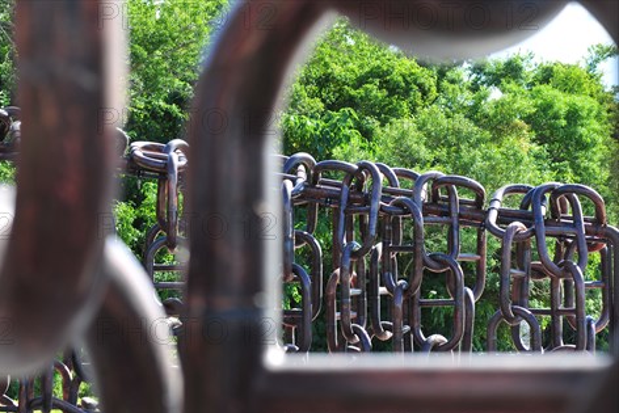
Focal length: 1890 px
The camera's distance to the blurred metal bar at [429, 387] comes out to 1.25 m.
